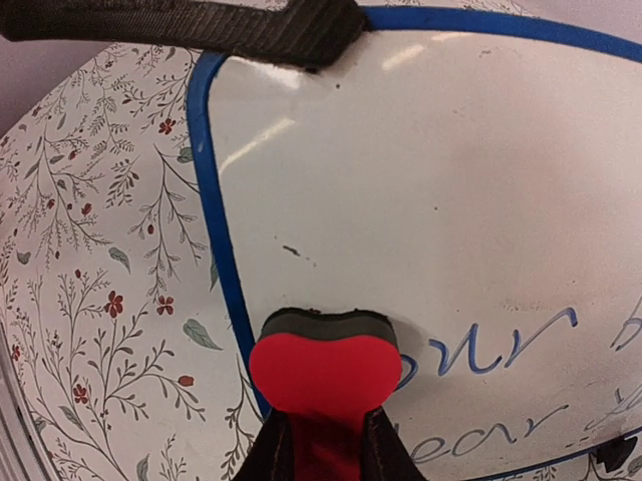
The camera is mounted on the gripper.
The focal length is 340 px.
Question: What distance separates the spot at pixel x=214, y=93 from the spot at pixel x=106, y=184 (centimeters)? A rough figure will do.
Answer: I'd say 26 cm.

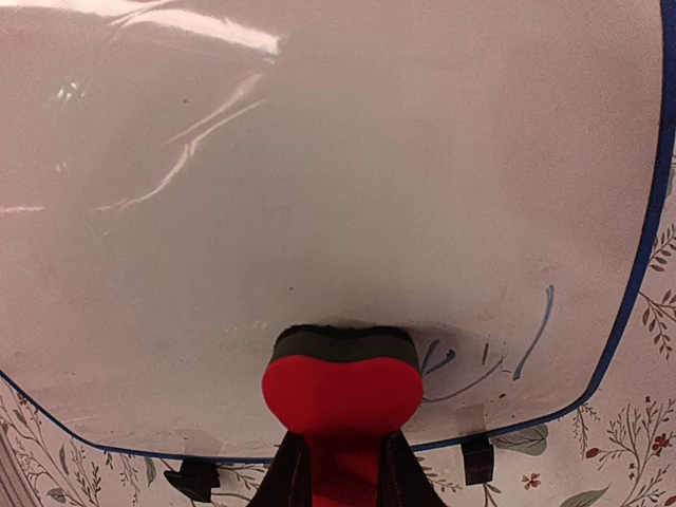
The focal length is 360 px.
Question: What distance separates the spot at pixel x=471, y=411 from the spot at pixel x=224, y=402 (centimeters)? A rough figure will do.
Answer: I'd say 9 cm.

